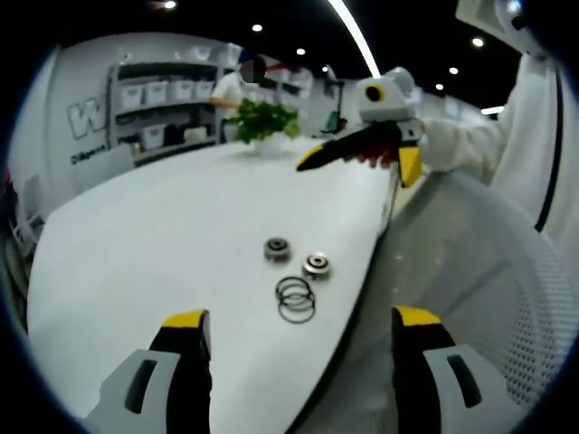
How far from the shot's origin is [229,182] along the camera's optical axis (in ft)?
1.887

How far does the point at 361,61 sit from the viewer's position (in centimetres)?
357.8

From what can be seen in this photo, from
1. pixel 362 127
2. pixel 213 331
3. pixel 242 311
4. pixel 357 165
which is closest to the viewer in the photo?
pixel 213 331

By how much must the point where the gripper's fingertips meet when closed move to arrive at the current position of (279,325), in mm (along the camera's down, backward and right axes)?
(58, -79, -23)

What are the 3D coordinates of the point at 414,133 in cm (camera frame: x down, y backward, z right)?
(-10.4, -17.7, 13.8)

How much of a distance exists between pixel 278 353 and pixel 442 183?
1.148 feet

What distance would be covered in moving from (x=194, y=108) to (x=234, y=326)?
3116 mm

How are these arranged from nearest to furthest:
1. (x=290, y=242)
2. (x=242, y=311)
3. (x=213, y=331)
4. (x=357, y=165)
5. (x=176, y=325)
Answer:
(x=176, y=325) < (x=213, y=331) < (x=242, y=311) < (x=290, y=242) < (x=357, y=165)

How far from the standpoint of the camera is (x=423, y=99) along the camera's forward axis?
340.1 centimetres

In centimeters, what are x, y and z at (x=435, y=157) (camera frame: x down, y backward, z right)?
(-10.8, -24.8, 23.3)

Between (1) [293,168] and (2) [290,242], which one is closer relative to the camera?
(2) [290,242]

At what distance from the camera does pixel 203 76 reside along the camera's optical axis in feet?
6.540

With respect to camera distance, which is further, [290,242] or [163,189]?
[163,189]

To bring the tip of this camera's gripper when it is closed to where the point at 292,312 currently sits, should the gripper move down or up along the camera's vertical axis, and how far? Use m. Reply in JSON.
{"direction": "down", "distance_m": 0.049}

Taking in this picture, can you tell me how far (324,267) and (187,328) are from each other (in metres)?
0.203

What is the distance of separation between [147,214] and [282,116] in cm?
70.1

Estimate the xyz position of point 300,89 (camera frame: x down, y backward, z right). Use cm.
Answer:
(-313.1, -375.1, 9.6)

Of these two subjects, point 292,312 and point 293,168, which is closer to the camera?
point 292,312

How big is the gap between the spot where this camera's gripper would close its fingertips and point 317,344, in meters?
0.096

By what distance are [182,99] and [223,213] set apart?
2.147 metres

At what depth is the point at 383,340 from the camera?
173 mm

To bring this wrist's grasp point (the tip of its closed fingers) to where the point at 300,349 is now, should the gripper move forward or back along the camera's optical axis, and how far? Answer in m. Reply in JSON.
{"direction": "forward", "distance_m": 0.053}

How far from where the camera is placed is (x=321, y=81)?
4278 mm

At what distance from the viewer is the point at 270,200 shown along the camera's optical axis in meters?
0.472

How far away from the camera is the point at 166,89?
1.372m

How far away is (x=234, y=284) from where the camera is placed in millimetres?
239

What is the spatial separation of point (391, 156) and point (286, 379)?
307 mm
